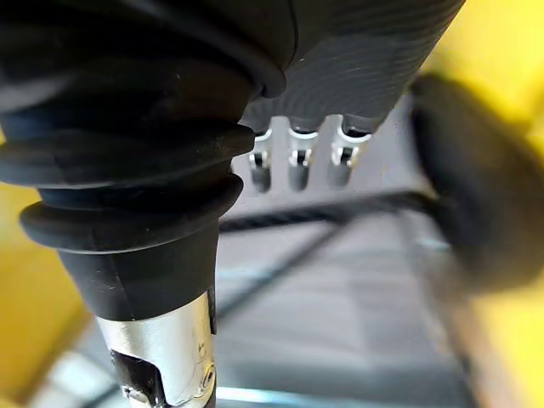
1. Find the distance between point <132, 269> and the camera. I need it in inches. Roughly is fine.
3 inches.
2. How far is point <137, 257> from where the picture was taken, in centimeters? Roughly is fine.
7 centimeters.
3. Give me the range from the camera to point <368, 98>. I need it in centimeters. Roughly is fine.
8 centimeters.
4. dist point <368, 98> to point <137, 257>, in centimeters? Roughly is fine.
9 centimeters.
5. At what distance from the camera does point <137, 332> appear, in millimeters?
82 millimeters.
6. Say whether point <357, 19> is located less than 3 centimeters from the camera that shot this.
No.
